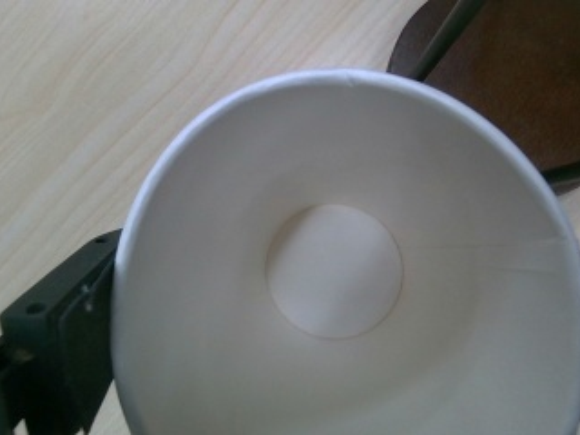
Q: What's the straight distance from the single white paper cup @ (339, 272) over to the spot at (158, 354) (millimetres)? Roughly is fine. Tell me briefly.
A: It comes to 74 millimeters.
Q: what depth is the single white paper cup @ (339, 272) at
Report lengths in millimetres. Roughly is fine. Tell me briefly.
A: The single white paper cup @ (339, 272) sits about 137 millimeters away.
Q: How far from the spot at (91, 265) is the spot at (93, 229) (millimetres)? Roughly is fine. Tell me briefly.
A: Roughly 127 millimeters in a straight line.
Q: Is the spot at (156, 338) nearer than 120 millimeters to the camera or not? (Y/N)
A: Y.
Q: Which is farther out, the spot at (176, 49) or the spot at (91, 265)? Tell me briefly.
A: The spot at (176, 49).
